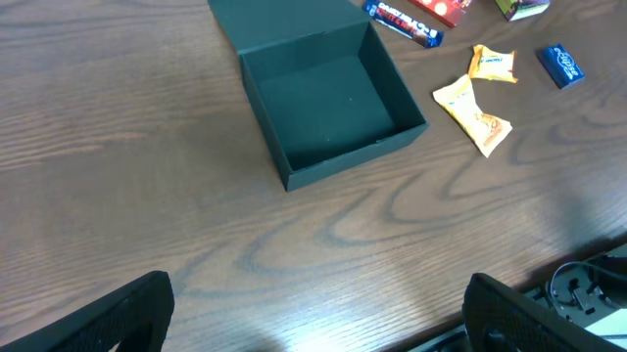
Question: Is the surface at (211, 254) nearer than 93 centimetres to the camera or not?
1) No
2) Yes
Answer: 2) Yes

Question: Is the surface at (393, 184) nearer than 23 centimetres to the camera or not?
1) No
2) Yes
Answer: 1) No

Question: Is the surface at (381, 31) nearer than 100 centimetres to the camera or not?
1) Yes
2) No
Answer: 1) Yes

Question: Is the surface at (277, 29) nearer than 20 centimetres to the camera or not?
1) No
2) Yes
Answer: 1) No

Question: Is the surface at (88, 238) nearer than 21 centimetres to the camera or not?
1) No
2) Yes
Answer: 1) No

